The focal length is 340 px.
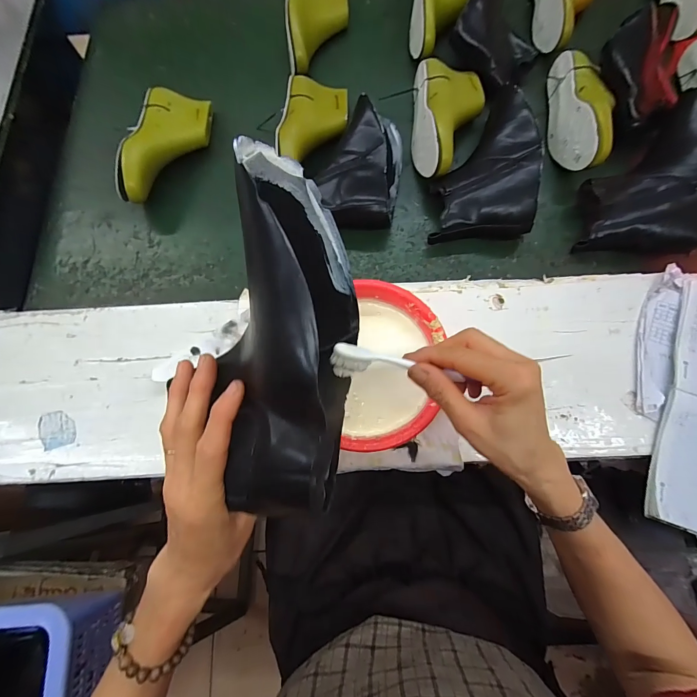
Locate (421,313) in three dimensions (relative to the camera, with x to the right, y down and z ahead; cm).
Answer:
(8.5, -4.1, 39.7)

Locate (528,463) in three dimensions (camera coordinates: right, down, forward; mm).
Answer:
(132, 85, 249)

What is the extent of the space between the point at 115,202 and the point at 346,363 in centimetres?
57.3

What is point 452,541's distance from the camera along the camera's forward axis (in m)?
0.425

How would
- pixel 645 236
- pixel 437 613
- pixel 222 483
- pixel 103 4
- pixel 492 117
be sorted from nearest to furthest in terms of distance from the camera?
pixel 222 483 < pixel 437 613 < pixel 645 236 < pixel 492 117 < pixel 103 4

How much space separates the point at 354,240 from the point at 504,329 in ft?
0.884

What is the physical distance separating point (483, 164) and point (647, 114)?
27.4 cm

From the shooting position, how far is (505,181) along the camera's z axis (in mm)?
490

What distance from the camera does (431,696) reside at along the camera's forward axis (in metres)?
0.212

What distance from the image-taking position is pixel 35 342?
475mm

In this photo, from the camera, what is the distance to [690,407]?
1.349 ft

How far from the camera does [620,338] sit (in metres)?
0.447

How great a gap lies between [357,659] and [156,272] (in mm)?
559

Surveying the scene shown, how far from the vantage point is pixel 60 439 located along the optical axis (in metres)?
0.444

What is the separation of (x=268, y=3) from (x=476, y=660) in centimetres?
105.9

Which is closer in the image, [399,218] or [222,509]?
[222,509]

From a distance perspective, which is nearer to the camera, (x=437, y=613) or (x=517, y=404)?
(x=517, y=404)

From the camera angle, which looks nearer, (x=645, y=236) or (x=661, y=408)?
(x=661, y=408)

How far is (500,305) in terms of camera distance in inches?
18.36

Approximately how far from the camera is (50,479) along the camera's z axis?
43.1cm

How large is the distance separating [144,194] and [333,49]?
47.8 cm

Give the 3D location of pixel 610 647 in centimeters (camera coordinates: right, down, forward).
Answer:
(22.4, 25.5, 28.8)

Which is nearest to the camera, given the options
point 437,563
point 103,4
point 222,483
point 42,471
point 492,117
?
point 222,483
